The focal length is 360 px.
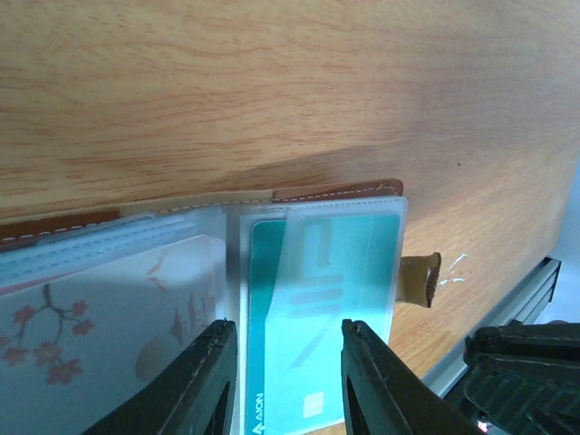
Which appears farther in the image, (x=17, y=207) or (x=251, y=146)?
(x=251, y=146)

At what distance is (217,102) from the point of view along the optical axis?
9.7 cm

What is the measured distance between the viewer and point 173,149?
0.092 m

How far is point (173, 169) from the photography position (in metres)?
0.093

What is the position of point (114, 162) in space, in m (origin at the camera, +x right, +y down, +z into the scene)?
(-0.041, -0.012, 0.083)

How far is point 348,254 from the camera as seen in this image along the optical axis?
4.71 inches

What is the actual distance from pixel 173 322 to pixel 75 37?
0.067 meters

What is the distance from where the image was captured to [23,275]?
2.50 inches

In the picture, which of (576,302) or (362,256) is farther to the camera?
(576,302)

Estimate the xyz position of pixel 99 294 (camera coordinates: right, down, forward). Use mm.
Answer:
(-39, 17, 74)

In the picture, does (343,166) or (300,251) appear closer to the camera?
(300,251)

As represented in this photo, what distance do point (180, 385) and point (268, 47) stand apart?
91mm

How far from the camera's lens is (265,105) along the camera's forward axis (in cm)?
10.8

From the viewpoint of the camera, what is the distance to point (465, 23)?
7.09 inches

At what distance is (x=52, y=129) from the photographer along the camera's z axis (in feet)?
0.240

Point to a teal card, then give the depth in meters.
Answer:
[317, 299], 0.119 meters

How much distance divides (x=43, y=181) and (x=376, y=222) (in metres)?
0.095

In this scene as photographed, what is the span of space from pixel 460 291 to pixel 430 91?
0.552 ft
